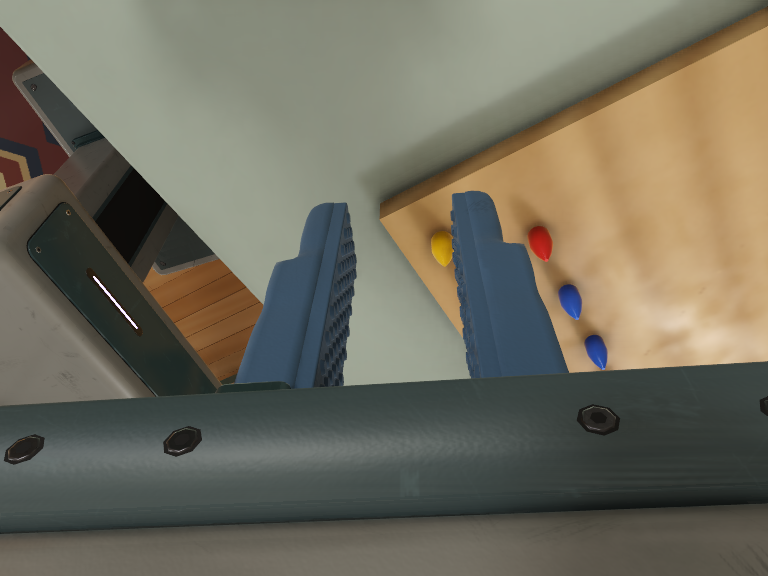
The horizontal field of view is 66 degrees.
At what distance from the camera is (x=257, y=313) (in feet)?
5.19

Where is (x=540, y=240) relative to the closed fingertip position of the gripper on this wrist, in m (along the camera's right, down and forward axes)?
(0.083, -0.011, 0.170)

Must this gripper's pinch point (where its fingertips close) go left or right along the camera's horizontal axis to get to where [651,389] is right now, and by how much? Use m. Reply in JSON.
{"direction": "right", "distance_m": 0.028}

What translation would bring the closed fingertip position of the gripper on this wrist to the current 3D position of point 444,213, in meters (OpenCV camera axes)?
(0.030, -0.027, 0.177)

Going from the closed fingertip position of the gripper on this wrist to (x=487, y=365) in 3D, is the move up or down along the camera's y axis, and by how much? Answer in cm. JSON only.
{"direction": "down", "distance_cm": 2.9}

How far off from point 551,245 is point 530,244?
0.01 m

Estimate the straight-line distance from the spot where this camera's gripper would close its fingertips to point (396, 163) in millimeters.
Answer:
186

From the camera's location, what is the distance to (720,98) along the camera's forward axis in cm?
29.5

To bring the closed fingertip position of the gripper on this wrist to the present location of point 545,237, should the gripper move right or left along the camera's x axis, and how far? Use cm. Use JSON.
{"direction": "right", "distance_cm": 8.6}

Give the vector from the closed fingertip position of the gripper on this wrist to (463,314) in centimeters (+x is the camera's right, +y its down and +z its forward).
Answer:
(1.3, 2.2, -3.2)

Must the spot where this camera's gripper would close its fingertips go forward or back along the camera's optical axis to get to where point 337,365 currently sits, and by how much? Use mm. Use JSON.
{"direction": "back", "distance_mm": 41}

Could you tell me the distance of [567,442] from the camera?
6.7 centimetres

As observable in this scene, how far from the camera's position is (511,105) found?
1.042 feet

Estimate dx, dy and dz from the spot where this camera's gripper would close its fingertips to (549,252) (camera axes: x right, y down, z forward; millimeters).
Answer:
(87, -4, 166)

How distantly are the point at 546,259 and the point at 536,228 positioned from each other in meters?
0.02

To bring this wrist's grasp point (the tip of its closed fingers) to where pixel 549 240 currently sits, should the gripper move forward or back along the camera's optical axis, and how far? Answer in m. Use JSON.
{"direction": "forward", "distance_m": 0.171}

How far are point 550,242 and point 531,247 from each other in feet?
0.04

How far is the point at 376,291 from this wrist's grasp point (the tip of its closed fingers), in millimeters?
238

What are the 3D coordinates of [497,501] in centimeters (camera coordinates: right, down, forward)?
(1.2, 2.2, 6.2)

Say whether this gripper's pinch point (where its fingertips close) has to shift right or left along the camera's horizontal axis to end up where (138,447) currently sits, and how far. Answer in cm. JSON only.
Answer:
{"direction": "left", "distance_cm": 3.5}
